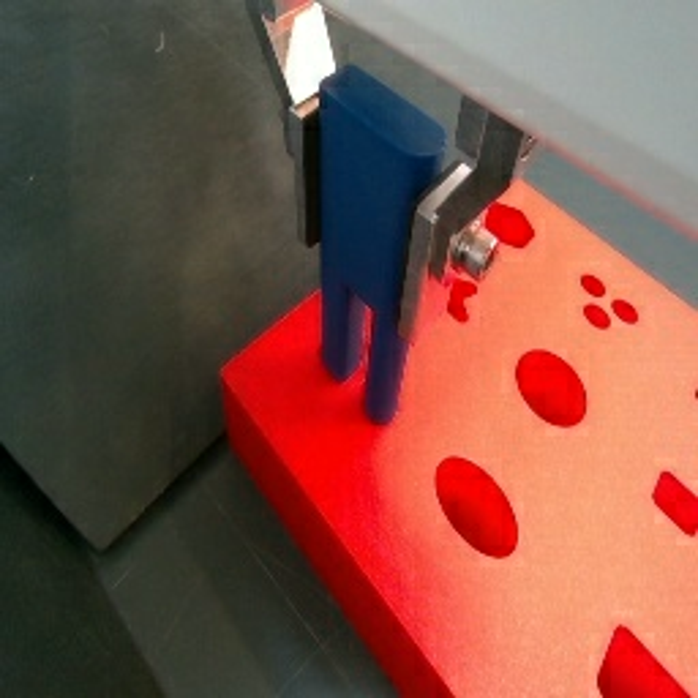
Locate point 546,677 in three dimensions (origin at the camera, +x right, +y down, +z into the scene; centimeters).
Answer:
(7.1, 8.4, 14.5)

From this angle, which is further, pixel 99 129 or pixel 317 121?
pixel 99 129

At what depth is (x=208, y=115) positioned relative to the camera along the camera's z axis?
0.216 meters

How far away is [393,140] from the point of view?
0.359 feet

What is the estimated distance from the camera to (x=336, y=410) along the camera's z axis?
0.618ft

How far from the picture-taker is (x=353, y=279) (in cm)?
14.6

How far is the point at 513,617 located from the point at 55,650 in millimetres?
154

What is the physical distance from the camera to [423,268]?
116 millimetres

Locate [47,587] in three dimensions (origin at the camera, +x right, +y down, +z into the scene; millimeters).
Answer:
(-105, 63, 152)

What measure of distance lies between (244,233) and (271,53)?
0.114 m

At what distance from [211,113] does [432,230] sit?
0.514 feet

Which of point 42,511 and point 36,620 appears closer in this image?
point 36,620

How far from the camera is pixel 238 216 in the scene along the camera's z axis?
22.7cm

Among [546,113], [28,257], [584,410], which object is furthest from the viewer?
[584,410]

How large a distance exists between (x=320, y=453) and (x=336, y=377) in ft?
0.095

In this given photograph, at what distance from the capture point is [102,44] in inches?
7.30

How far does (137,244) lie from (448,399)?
6.02 inches

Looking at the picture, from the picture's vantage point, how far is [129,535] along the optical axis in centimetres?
20.0

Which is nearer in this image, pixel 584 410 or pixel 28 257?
pixel 28 257

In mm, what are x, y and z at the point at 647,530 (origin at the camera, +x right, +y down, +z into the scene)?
(128, 56, 177)

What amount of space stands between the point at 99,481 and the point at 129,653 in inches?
2.18

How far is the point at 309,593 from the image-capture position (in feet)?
0.647

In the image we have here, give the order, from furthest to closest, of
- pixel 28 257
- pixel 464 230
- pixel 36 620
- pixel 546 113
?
pixel 28 257 → pixel 36 620 → pixel 464 230 → pixel 546 113
